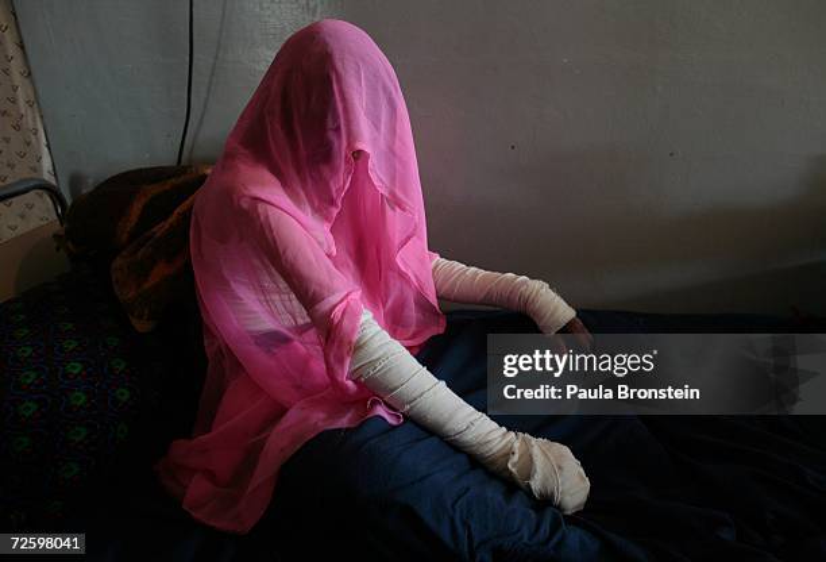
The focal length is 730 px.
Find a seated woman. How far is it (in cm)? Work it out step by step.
Pixel: (331, 288)
Edges: (307, 29), (347, 426)
Span in the image = √((347 - 307)² + (426 - 29)²) = 399 px
Real span ≈ 72.6 cm
Distance = focal length · real span / span in the image = 730 · 72.6 / 399 = 132.8 cm
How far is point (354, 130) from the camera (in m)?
1.273
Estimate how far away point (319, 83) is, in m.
1.269
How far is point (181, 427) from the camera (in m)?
1.487
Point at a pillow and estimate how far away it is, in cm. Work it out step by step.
Pixel: (139, 237)
Edges: (139, 169), (141, 331)
Span in the image = √((141 - 139)² + (331 - 169)²) = 162 px
Real span ≈ 33.7 cm
Distance = focal length · real span / span in the image = 730 · 33.7 / 162 = 151.9 cm
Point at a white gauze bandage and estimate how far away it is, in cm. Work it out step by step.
Pixel: (463, 420)
Edges: (355, 347), (585, 499)
Span in the image = √((585 - 355)² + (499 - 347)²) = 276 px
Real span ≈ 47.0 cm
Distance = focal length · real span / span in the image = 730 · 47.0 / 276 = 124.3 cm
